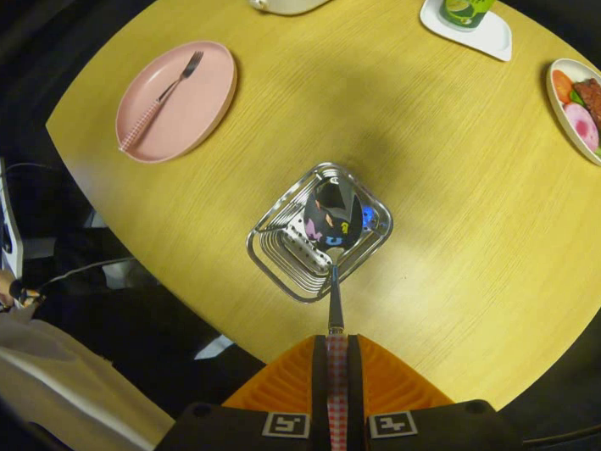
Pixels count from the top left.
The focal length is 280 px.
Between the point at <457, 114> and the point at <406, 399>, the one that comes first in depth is the point at <406, 399>.
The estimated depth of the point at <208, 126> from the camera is 11.7 in.
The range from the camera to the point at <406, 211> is 10.8 in.
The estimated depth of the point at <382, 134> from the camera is 10.9 in.
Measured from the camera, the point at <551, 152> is 8.8 in away.
